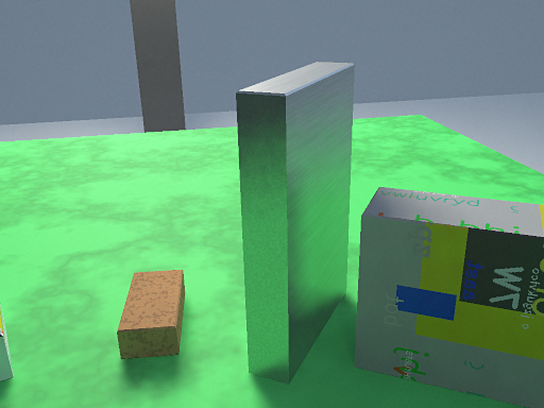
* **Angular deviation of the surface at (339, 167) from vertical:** 0 degrees
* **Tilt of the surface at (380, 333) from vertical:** 0 degrees
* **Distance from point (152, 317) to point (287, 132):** 0.126 meters
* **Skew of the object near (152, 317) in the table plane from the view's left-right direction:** 85 degrees
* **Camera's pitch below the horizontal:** 22 degrees
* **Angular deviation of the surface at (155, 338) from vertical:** 0 degrees
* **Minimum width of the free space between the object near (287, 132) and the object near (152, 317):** 0.038 meters
